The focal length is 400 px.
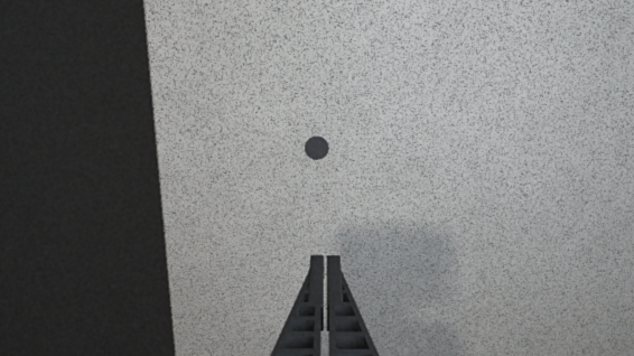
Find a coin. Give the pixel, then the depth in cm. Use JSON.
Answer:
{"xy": [316, 148], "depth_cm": 40.9}

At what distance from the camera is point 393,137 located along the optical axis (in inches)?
16.05

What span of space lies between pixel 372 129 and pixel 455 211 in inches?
5.42

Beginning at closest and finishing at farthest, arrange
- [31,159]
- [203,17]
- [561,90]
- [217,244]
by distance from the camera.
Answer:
[203,17] < [561,90] < [217,244] < [31,159]

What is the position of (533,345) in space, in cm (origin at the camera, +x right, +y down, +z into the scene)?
(29.4, 22.7, 53.2)

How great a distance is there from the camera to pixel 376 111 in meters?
0.397

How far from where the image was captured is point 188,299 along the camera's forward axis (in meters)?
0.485

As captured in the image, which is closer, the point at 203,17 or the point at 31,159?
the point at 203,17

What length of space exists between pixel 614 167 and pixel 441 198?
190 mm

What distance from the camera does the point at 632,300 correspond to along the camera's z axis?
50.4 centimetres

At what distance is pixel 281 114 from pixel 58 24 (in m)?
1.037

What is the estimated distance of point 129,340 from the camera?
1.573 metres

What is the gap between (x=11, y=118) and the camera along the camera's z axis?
3.972 feet

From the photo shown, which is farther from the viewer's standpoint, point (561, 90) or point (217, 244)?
point (217, 244)

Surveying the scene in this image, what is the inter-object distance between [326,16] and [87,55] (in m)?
1.036

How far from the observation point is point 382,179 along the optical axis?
427 mm

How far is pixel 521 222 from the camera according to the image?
45.2cm

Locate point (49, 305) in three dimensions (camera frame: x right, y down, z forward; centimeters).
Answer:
(-98.0, 46.7, 149.3)
